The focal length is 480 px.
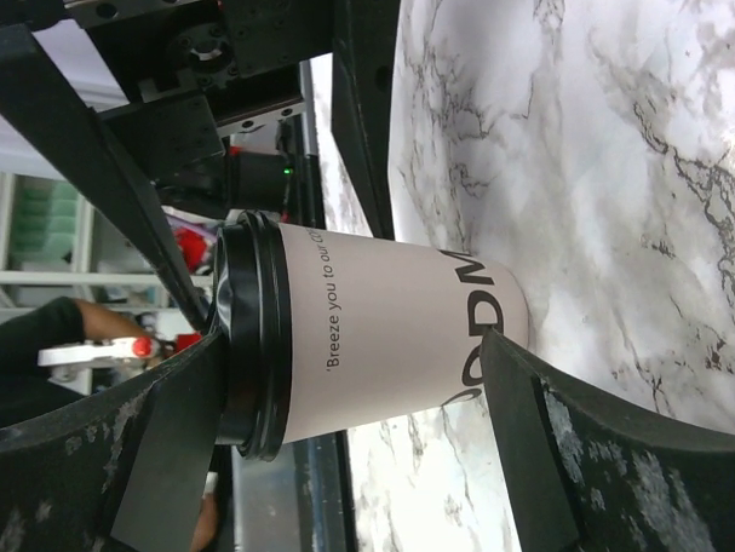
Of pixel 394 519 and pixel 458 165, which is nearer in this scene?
pixel 458 165

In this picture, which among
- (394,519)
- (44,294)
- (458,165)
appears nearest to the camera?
(458,165)

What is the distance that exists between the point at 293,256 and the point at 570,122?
0.376 feet

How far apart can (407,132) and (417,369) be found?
177 millimetres

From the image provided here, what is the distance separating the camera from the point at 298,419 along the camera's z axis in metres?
0.149

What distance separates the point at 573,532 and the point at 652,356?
8.8 cm

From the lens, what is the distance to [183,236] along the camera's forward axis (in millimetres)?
2207

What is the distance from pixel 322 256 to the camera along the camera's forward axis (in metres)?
0.158

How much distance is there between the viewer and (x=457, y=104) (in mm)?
245

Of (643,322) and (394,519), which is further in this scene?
(394,519)

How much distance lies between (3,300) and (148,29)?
238.0cm

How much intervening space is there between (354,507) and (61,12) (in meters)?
0.346

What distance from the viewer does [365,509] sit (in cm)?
34.1

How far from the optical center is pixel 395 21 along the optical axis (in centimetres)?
16.9

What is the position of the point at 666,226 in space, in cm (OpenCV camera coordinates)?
(9.1, -1.5, 14.1)

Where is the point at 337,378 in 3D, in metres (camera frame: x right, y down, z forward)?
(-0.010, 0.032, 0.151)

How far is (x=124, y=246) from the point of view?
2328 mm

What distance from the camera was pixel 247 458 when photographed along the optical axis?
154 mm

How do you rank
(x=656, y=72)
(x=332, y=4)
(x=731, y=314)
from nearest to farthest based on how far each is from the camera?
(x=731, y=314), (x=656, y=72), (x=332, y=4)

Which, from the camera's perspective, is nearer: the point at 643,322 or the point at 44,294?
the point at 643,322

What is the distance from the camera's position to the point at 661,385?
14.1 cm

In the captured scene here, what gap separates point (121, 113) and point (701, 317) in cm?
20.8

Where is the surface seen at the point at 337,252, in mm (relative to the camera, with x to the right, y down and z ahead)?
(-10, -8, 163)
